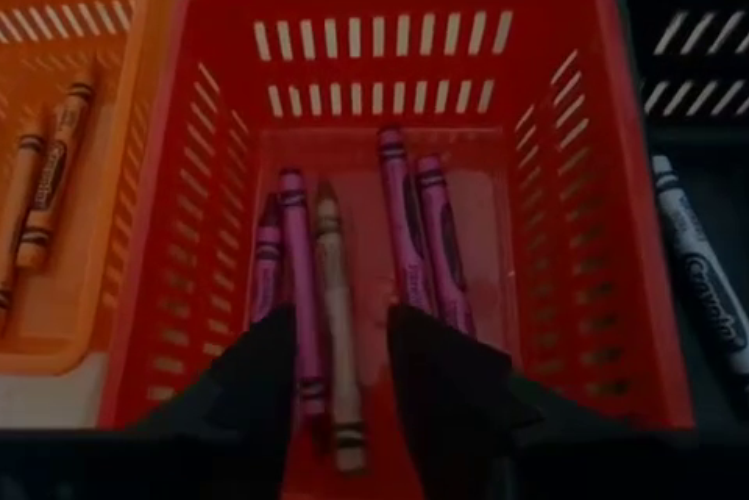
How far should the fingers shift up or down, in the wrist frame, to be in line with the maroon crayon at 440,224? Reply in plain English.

Nudge it 6 millimeters up.

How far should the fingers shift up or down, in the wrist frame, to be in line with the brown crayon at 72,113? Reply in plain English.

Nudge it 36 millimeters up.

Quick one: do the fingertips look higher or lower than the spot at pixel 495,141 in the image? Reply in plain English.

In the image, the fingertips appear lower than the spot at pixel 495,141.

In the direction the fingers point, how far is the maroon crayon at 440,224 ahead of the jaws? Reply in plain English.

Approximately 55 millimeters.

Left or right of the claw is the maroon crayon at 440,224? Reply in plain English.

The answer is right.

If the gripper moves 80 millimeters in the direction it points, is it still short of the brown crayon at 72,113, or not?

Yes.

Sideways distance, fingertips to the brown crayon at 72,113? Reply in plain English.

98 millimeters left to line up with the brown crayon at 72,113.

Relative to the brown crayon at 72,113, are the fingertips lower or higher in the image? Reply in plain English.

In the image, the fingertips appear lower than the brown crayon at 72,113.

